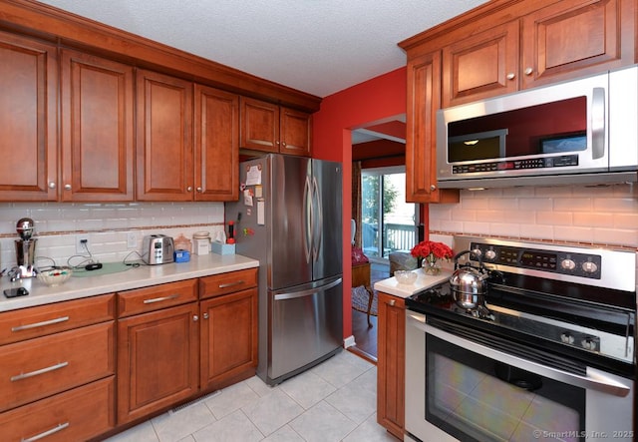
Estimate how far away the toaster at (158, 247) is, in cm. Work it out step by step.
Edges: (141, 249), (175, 249)
Physical size ~ 25.3 cm
Apparent size = 175 - 141 = 34 px
Focal length ~ 290 px
Distance from the camera = focal length * physical size / apparent size = 290 * 25.3 / 34 = 215.8 cm
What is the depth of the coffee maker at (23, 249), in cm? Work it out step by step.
Edges: (24, 217), (23, 278)
Physical size ~ 37.9 cm
Apparent size = sqrt((24 - 23)**2 + (278 - 217)**2) = 61 px
Distance from the camera = focal length * physical size / apparent size = 290 * 37.9 / 61 = 180.2 cm
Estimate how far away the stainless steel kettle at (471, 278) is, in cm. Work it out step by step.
Edges: (470, 250), (467, 311)
Physical size ~ 31.9 cm
Apparent size = sqrt((470 - 467)**2 + (311 - 250)**2) = 61 px
Distance from the camera = focal length * physical size / apparent size = 290 * 31.9 / 61 = 151.7 cm
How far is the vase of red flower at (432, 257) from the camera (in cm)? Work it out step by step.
Edges: (414, 245), (440, 271)
Physical size ~ 23.3 cm
Apparent size = sqrt((440 - 414)**2 + (271 - 245)**2) = 37 px
Distance from the camera = focal length * physical size / apparent size = 290 * 23.3 / 37 = 182.6 cm
